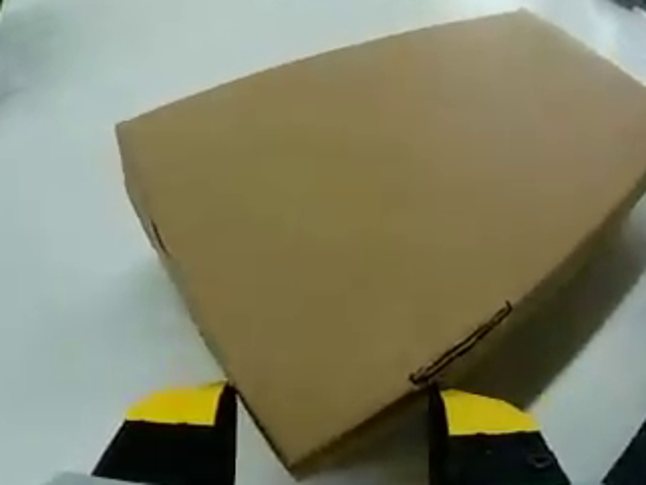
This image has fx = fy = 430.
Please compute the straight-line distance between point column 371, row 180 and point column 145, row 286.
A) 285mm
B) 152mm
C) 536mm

B)

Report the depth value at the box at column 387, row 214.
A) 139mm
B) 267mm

A)

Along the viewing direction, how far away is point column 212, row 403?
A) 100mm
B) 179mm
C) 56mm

A)

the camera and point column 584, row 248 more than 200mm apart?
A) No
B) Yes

A)

